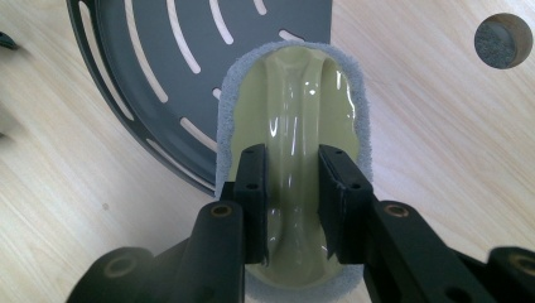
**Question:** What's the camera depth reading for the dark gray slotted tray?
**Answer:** From where the picture was taken, the dark gray slotted tray is about 9.9 inches away.

